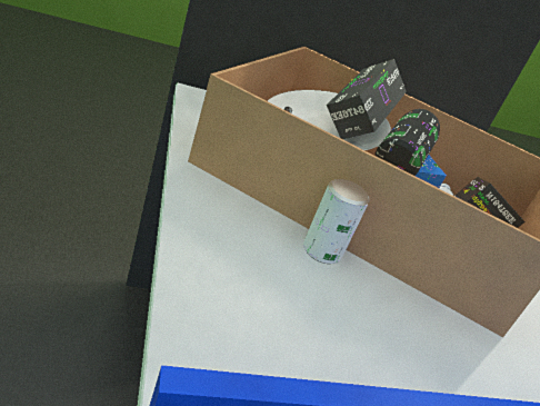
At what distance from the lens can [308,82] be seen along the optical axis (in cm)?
120.3

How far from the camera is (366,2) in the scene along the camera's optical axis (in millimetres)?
1221

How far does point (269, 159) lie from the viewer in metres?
0.864

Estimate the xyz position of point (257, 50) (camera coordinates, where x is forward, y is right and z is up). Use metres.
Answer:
(1.261, -0.030, 0.370)

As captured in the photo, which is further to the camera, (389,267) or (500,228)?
(389,267)

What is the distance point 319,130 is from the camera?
804 millimetres

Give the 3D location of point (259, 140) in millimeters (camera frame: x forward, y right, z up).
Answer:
(859, -17, 103)

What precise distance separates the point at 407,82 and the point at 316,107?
397mm

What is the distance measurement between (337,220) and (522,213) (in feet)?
1.809

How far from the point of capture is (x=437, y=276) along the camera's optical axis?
80.7cm

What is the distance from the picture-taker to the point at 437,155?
113.1cm

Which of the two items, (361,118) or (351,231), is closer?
(351,231)

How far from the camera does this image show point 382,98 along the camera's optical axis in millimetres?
963

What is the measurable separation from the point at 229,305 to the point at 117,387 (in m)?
0.822

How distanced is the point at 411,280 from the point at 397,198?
0.142 metres

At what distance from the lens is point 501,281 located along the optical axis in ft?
2.505

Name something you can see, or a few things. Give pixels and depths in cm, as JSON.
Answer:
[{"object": "box", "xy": [367, 100], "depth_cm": 91.4}, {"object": "can", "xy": [336, 220], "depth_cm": 76.7}, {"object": "jar", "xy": [410, 140], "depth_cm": 81.8}]
